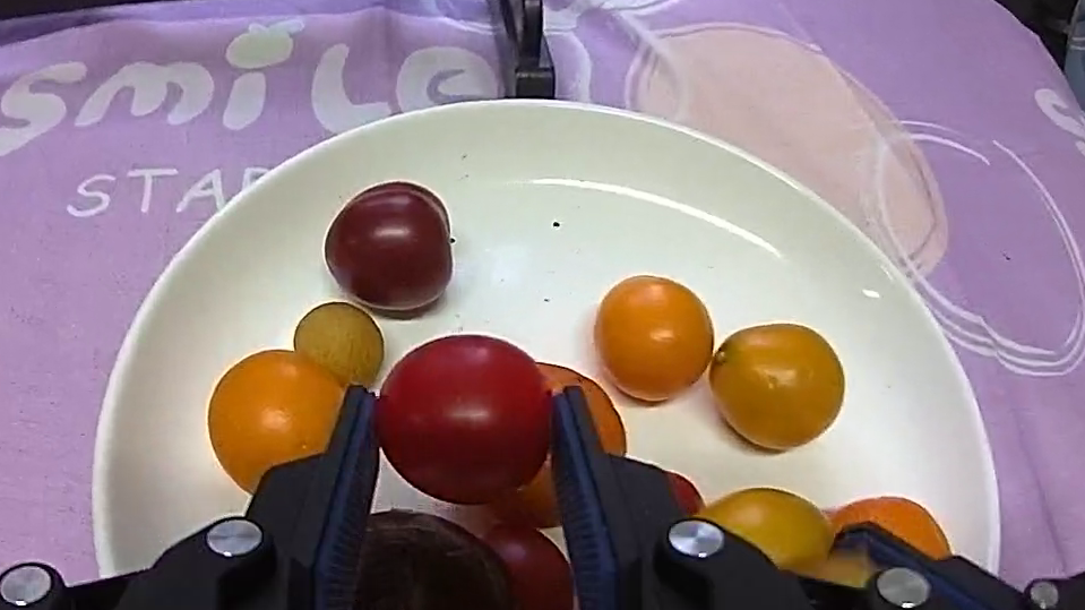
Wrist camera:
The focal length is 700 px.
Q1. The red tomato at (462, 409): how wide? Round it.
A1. Around 0.03 m

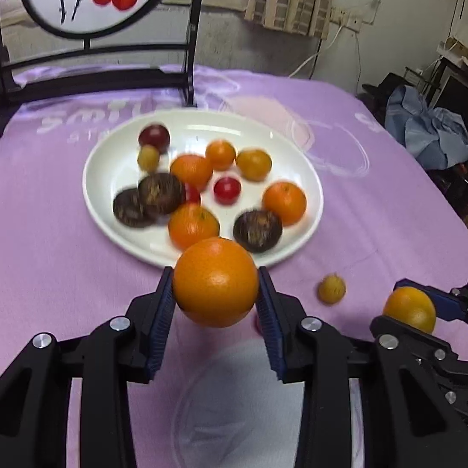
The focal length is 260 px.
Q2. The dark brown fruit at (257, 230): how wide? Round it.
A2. Around 0.04 m

